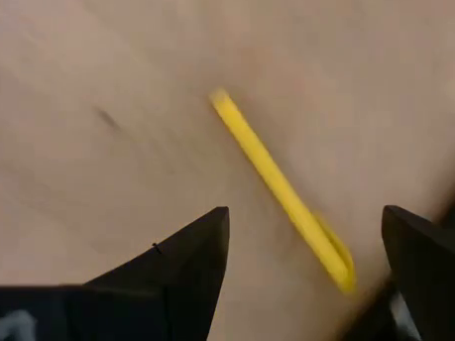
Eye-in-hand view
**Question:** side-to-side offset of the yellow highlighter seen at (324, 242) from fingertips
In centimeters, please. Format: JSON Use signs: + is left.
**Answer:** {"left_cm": -1.8}

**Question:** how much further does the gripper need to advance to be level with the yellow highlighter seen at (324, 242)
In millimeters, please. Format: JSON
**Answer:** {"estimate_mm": 60}

